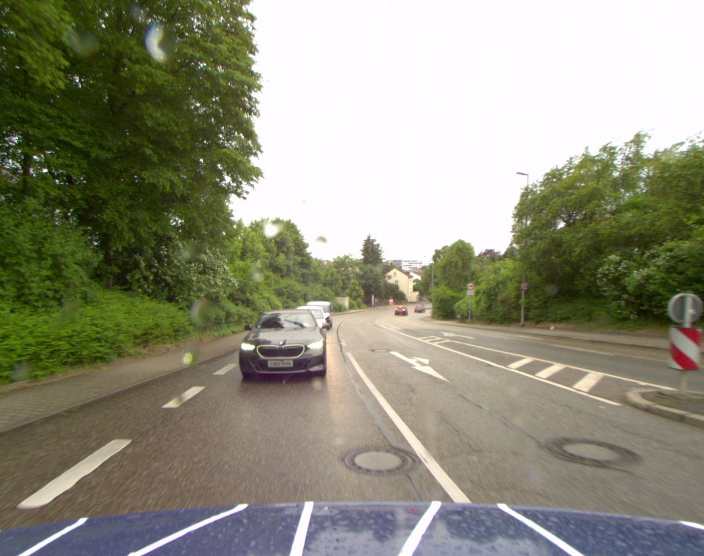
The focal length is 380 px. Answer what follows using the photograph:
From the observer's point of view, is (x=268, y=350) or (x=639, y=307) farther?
(x=639, y=307)

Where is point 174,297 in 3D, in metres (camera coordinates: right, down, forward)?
(-7.15, 0.77, 14.24)

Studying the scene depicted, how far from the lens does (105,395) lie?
6.50m

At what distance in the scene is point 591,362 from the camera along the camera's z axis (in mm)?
11611

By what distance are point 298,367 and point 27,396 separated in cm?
505

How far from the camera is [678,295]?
16.2m

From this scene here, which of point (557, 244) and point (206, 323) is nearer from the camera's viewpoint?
point (206, 323)

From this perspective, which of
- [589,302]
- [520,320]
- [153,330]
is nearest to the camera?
[153,330]

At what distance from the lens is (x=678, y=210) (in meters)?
16.2

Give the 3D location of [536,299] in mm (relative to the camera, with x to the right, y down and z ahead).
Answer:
(11726, 1556, 26002)

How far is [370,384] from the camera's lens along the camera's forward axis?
8.10 meters

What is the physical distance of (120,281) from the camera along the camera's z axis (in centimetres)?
1541

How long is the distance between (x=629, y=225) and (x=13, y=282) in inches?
877

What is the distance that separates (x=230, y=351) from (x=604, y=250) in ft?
59.8

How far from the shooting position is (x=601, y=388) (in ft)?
25.7

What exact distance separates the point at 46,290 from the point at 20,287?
18.7 inches

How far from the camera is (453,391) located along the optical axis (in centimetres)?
745

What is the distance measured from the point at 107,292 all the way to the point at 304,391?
9589 millimetres

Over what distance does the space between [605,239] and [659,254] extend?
118 inches

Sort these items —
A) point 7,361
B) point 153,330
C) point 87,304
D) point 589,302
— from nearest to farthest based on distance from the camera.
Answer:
point 7,361 → point 87,304 → point 153,330 → point 589,302

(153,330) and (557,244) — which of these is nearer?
(153,330)

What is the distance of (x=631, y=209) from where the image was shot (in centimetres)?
1937

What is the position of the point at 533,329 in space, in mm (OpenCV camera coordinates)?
(11463, 3450, 25591)
